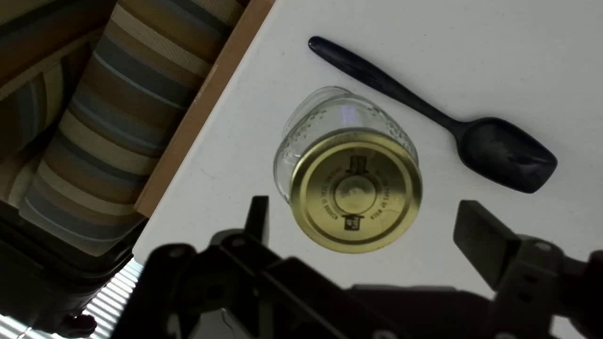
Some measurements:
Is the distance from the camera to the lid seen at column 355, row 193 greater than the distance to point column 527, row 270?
yes
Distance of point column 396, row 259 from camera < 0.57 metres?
yes
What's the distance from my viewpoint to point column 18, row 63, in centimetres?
About 35.0 centimetres.
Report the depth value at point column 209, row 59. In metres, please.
About 0.377 metres from the camera.
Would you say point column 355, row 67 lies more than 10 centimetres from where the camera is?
yes
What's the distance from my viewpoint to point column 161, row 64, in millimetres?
About 361 millimetres.
